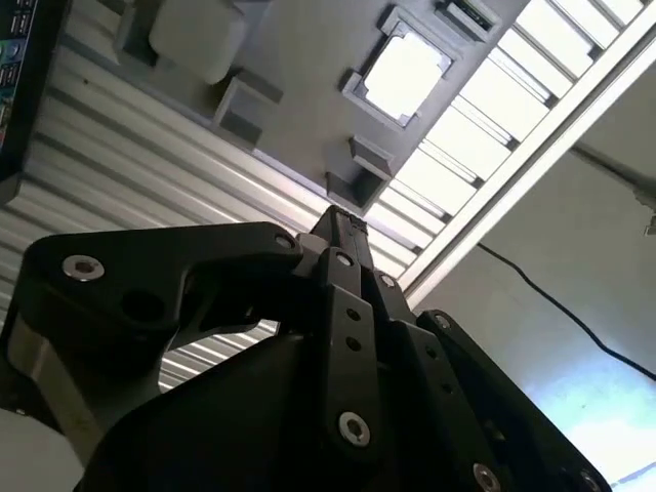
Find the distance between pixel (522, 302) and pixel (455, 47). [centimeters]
I get 141.1 cm.
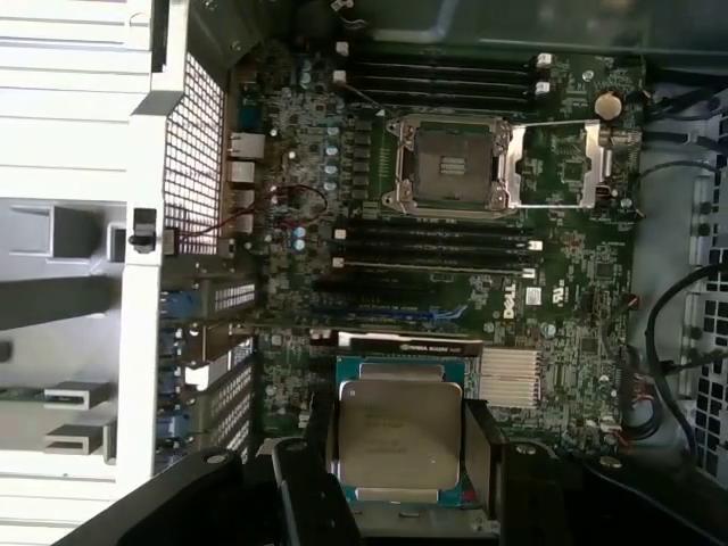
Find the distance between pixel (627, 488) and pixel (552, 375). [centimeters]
I get 26.5 cm.
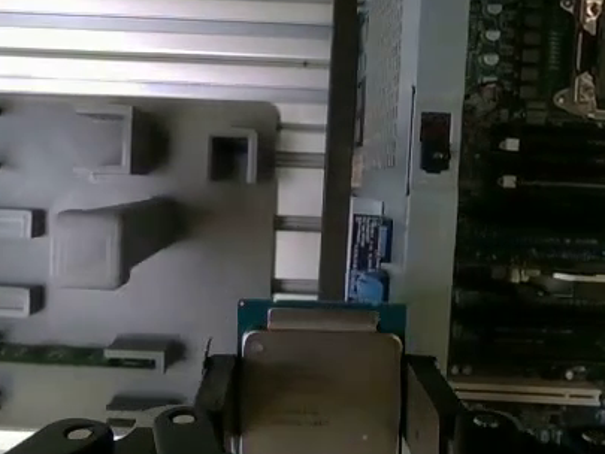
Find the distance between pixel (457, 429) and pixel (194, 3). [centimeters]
I get 31.1 cm.
